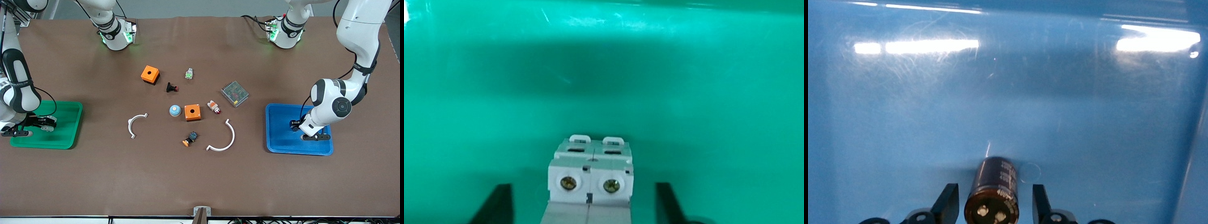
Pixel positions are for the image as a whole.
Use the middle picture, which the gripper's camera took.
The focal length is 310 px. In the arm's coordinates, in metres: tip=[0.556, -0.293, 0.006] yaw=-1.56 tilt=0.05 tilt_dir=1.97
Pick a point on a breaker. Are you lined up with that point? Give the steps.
Breaker: at (589, 208)
Where the gripper would land: (583, 194)
Error right in the image ≈ 0.005 m
Error up in the image ≈ 0.010 m, ignoring height (the point only appears below the landing spot because of the viewpoint)
Image right, in the arm's axes = (cos(yaw), sin(yaw)) = (cos(-1.56), sin(-1.56)) = (0.011, -1.000)
Image up, in the arm's axes = (-sin(yaw), cos(yaw)) = (1.000, 0.011)
Move = error right · image right + error up · image up = 0.005 · (0.011, -1.000) + 0.010 · (1.000, 0.011) = (0.010, -0.005) m
Goal = tip + move = (0.556, -0.293) + (0.010, -0.005) = (0.566, -0.298) m
Length of the move = √(0.010² + (-0.005)²) = 0.011 m
Lined up (within 0.02 m)? 0.011 < 0.02, so yes
